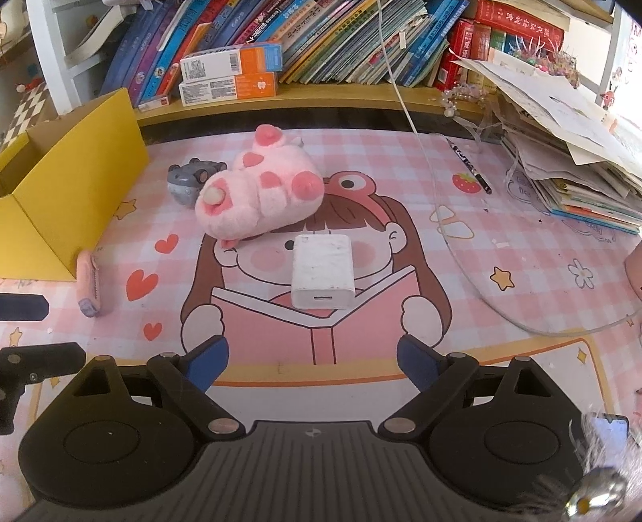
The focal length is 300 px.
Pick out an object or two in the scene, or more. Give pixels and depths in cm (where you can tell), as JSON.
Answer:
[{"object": "pen", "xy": [467, 164], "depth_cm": 33.3}, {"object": "charger", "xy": [323, 271], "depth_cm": 20.7}, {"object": "white cable", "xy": [437, 192]}, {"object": "plush", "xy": [257, 196], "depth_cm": 21.8}]

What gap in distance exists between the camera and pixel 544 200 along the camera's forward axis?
29.3 cm

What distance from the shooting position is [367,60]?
0.378 m

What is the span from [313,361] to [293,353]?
0.015 meters

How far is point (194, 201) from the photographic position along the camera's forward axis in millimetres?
261

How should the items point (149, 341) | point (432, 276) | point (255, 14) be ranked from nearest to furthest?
point (149, 341)
point (432, 276)
point (255, 14)

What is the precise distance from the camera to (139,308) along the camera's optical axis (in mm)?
217

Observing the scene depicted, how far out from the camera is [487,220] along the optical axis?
27.4 cm

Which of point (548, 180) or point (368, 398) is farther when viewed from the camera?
point (548, 180)

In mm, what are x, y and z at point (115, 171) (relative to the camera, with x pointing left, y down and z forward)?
(230, -113, 286)

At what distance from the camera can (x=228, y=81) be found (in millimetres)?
356

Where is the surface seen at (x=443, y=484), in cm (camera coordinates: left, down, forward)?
(-2.3, 3.7, 3.7)

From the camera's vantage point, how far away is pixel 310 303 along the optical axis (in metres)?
0.212

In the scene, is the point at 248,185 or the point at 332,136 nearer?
the point at 248,185

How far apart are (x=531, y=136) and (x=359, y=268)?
0.289 metres

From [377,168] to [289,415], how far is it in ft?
0.900

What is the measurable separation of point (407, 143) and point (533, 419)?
0.388 m

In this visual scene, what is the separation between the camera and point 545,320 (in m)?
0.200
